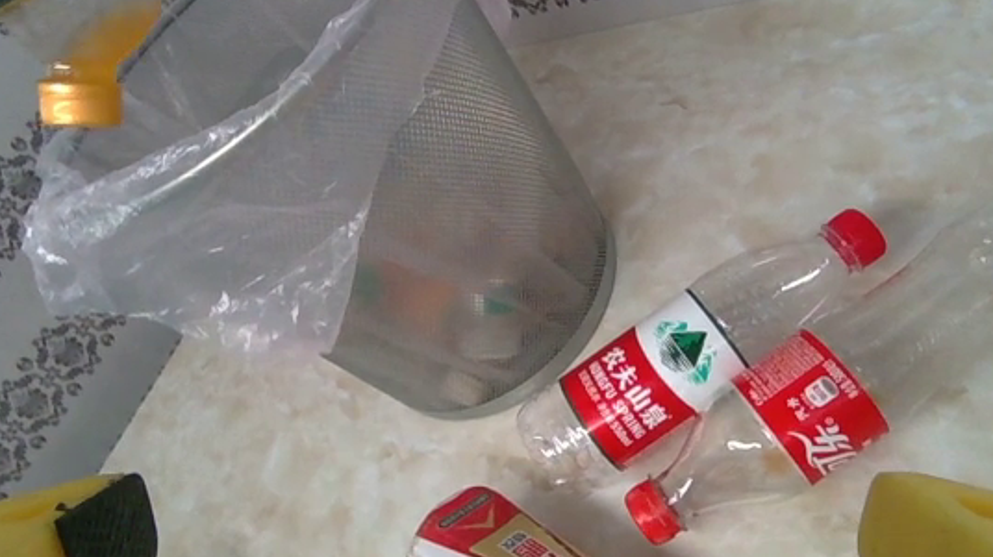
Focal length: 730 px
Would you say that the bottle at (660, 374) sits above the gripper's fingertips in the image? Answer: Yes.
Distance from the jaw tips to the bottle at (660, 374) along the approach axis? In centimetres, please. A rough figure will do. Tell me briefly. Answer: Something like 25 cm.
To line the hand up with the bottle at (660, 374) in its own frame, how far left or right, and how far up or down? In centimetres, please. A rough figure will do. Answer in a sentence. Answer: Go 8 cm to the right and 16 cm down.
